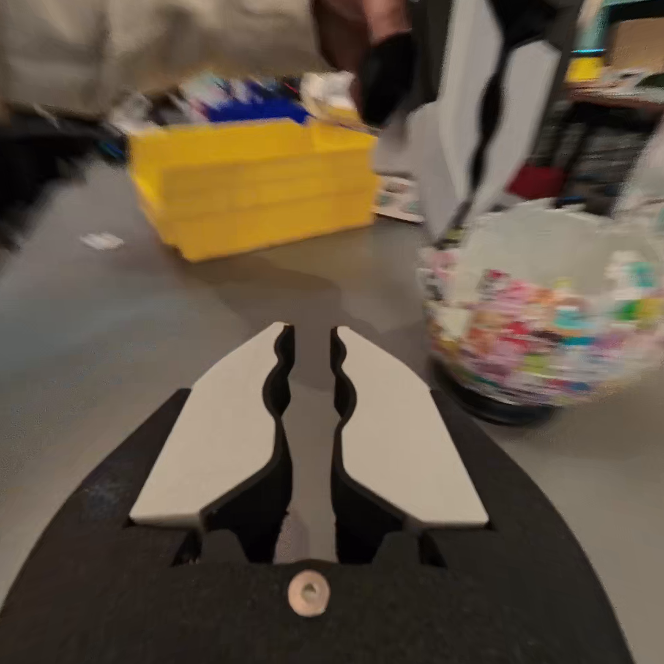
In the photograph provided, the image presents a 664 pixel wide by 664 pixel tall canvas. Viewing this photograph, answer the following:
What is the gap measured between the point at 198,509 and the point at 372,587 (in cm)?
3.4

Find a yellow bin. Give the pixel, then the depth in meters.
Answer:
(259, 184), 0.386 meters

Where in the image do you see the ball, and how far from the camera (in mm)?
(545, 316), 170 mm

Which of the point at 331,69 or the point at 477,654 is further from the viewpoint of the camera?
the point at 331,69

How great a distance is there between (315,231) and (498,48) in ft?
1.086

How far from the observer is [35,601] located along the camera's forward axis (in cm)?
4.5

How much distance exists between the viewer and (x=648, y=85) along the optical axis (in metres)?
2.283

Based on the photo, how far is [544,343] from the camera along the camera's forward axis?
17.4 centimetres

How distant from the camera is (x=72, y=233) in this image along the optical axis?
1.486 feet

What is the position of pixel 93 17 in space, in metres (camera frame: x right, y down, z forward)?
(-0.152, -0.197, 0.223)

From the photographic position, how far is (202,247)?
1.301 feet

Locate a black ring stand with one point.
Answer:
[501,413]

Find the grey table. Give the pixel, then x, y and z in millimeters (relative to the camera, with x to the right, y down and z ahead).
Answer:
(83, 325), at (-227, -5, 298)

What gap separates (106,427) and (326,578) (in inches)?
8.84

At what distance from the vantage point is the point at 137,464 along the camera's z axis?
0.068 meters

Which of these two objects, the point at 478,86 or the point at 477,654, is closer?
the point at 477,654

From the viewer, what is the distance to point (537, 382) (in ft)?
0.612

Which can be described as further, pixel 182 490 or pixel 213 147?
pixel 213 147

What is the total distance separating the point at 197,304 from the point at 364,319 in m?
0.165

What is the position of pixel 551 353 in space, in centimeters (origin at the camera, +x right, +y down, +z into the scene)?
(10.8, 1.2, 17.5)

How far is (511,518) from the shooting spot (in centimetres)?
6.2
